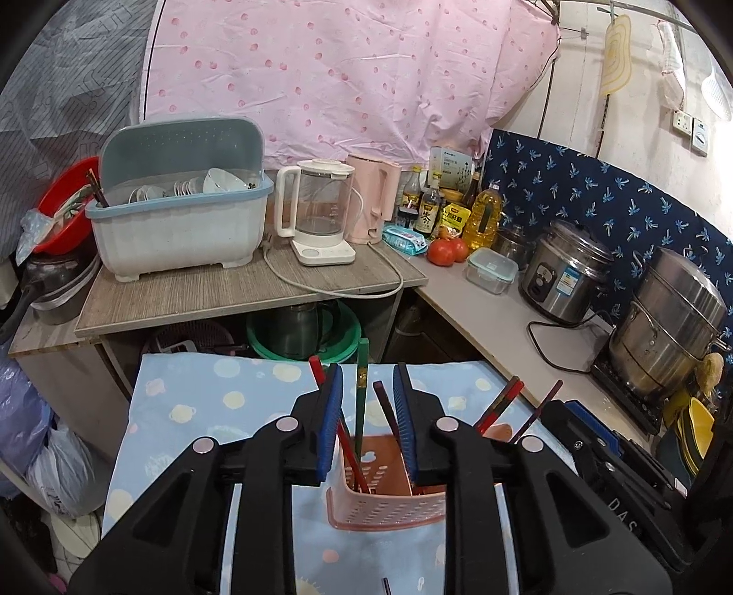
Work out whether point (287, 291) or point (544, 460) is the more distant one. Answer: Point (287, 291)
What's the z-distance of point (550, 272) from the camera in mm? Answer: 665 mm
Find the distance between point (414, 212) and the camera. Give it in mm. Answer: 987 mm
